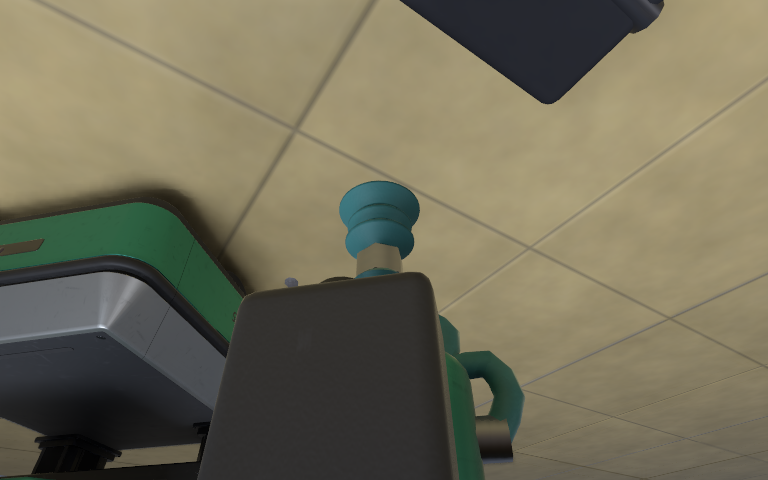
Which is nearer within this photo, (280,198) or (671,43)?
(671,43)

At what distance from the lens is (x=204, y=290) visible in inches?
28.98

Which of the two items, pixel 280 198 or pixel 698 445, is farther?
pixel 698 445

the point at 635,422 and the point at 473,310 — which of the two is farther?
the point at 635,422

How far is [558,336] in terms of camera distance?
1127mm

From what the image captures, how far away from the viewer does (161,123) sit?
2.058 ft

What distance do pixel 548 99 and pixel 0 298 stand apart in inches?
29.36

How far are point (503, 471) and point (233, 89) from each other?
222.0cm

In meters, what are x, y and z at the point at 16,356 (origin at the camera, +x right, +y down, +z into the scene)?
(-0.523, 0.166, 0.621)

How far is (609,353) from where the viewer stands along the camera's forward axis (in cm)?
120.5

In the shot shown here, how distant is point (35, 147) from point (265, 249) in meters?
0.383

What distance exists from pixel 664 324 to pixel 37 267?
1289 mm

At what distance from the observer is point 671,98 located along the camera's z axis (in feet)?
2.006

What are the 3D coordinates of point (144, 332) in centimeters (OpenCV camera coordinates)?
(-34.2, 13.2, 62.2)

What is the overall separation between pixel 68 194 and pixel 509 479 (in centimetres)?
237.1

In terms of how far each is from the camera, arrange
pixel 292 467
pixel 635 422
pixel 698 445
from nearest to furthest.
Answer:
pixel 292 467
pixel 635 422
pixel 698 445

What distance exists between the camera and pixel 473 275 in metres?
0.919

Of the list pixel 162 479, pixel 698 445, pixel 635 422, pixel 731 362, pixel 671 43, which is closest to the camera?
pixel 671 43

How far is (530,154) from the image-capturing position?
0.681 meters

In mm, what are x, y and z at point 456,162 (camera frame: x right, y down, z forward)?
(115, -123, 691)

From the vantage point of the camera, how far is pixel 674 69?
0.579 metres

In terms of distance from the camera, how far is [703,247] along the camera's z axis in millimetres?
862

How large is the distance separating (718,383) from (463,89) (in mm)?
1394
